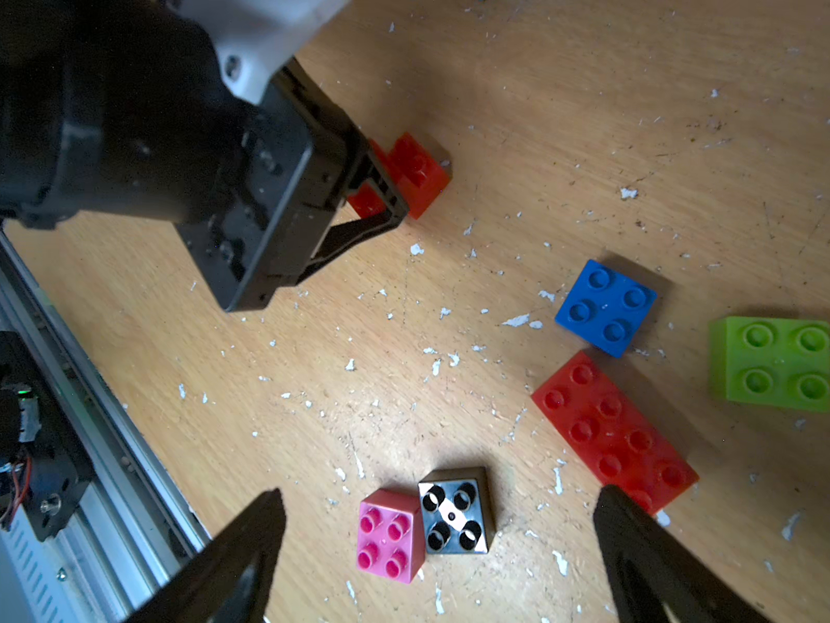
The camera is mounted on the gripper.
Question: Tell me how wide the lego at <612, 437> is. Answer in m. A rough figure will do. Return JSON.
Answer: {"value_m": 0.03}

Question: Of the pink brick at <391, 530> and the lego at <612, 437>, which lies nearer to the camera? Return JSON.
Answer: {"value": "lego"}

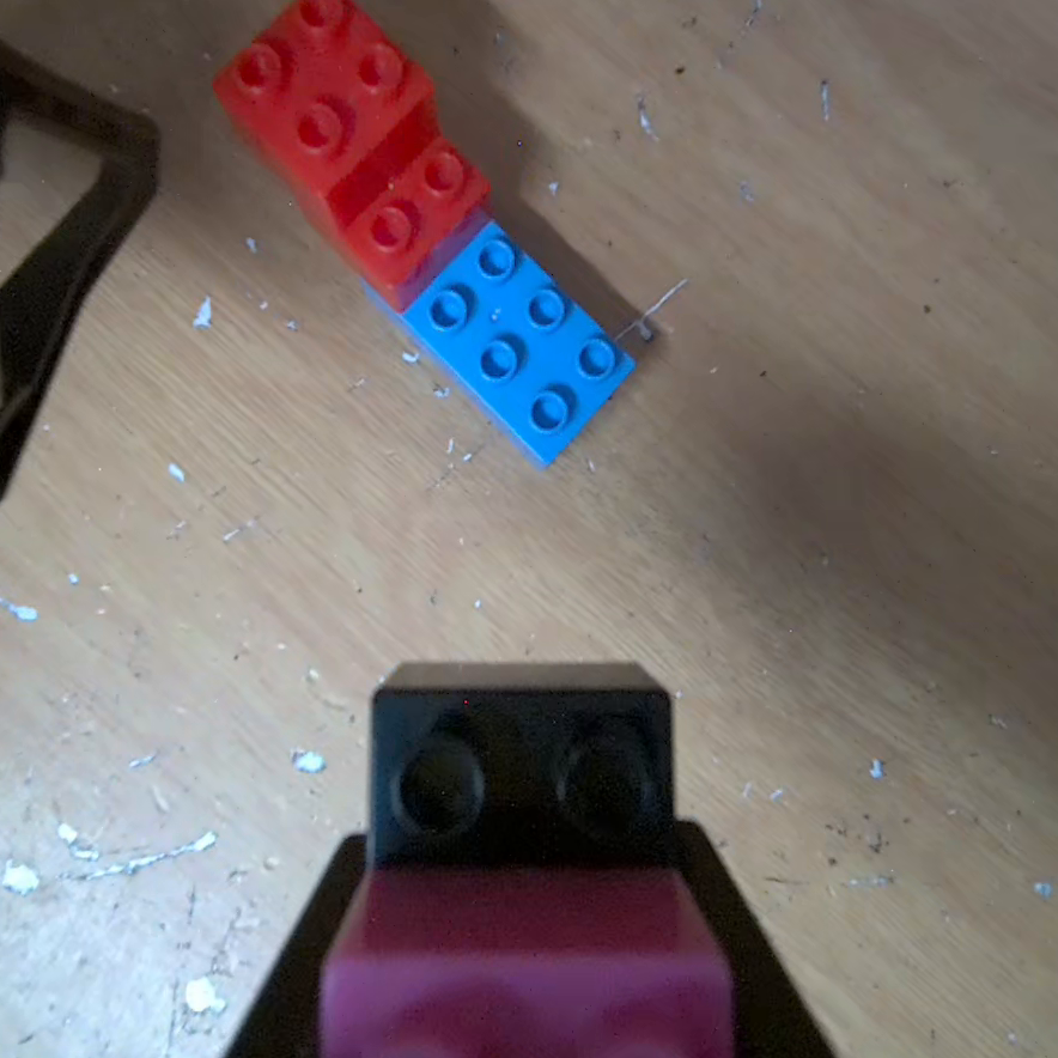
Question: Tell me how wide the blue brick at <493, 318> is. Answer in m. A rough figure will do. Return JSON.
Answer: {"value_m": 0.03}

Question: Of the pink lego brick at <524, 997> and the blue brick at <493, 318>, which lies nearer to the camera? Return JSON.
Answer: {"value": "pink lego brick"}

